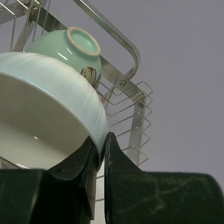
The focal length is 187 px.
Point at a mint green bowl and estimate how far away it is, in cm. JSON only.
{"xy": [67, 52], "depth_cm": 24.3}
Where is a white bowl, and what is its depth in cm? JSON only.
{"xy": [24, 109], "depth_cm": 16.4}
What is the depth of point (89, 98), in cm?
12.5
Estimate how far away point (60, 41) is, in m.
0.246
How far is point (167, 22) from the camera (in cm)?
40.6
